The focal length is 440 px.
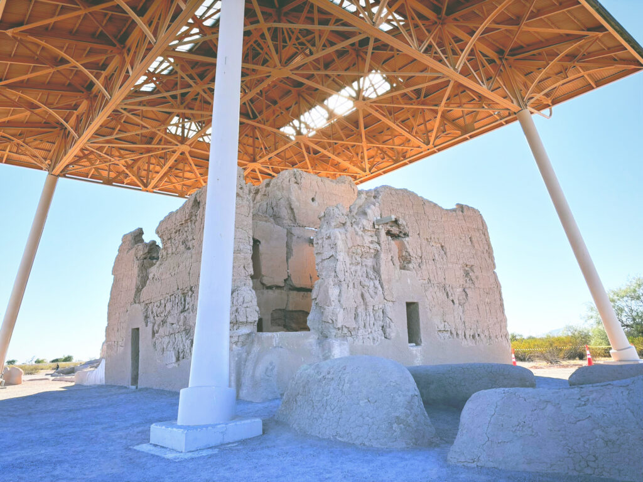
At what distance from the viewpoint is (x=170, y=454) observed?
4641mm

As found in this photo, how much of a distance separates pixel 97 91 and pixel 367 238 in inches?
442

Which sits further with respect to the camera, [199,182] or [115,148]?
[199,182]

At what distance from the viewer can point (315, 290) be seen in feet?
31.8

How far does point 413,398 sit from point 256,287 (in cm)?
670

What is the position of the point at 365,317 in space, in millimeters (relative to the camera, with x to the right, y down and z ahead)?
(980, 1712, 9766)

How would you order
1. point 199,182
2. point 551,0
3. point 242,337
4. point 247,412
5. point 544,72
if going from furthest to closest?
point 199,182, point 544,72, point 551,0, point 242,337, point 247,412

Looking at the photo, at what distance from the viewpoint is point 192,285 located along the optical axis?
10.1 m

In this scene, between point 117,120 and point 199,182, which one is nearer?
point 117,120

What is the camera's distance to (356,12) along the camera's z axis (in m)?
13.6

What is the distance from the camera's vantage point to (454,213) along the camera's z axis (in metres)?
12.8

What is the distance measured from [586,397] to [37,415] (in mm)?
8967

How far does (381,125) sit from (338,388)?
15.8 m

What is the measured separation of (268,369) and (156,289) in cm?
485

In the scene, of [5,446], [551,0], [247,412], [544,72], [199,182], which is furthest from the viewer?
[199,182]

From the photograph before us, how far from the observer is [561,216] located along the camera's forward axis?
14.3 meters

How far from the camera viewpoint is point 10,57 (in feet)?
41.1

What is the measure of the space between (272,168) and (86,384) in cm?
1248

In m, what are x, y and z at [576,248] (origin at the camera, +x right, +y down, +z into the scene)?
(8.19, 0.23, 13.95)

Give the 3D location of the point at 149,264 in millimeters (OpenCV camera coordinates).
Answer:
(-5237, 715, 13219)

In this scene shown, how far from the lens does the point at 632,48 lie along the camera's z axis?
43.1 ft

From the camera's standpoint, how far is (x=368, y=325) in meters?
9.77
